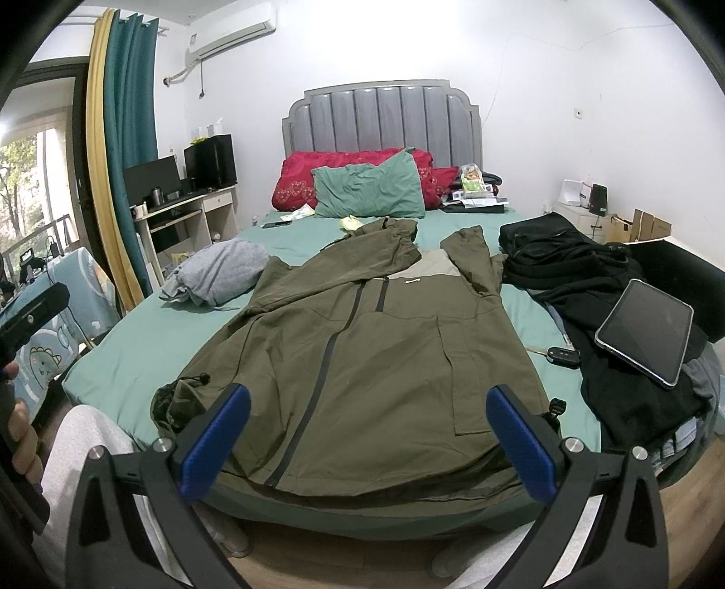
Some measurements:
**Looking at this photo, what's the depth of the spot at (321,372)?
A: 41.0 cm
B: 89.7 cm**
A

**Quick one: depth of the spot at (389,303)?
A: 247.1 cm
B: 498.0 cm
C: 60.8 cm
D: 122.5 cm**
C

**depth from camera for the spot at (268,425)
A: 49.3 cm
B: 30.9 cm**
B

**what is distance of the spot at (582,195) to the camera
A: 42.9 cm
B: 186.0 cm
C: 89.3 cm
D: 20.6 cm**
B

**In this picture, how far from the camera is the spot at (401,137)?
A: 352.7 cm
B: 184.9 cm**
B

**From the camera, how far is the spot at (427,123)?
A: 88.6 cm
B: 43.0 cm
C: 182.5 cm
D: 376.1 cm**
C

